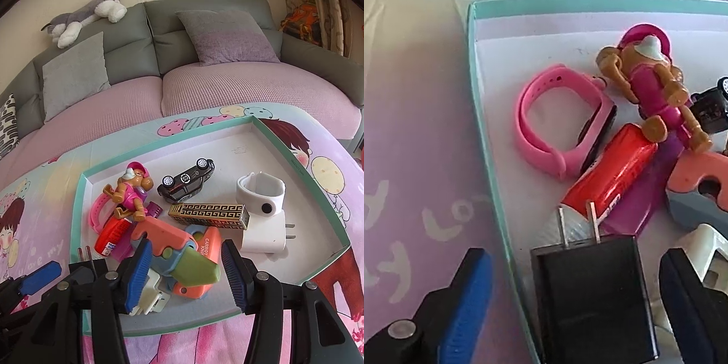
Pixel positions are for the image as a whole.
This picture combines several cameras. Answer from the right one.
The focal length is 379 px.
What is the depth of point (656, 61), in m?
0.188
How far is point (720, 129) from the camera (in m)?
0.209
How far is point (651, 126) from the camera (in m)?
0.170
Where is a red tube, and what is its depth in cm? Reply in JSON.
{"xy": [612, 169], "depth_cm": 16.7}
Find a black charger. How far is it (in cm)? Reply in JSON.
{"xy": [593, 304], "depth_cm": 12.6}
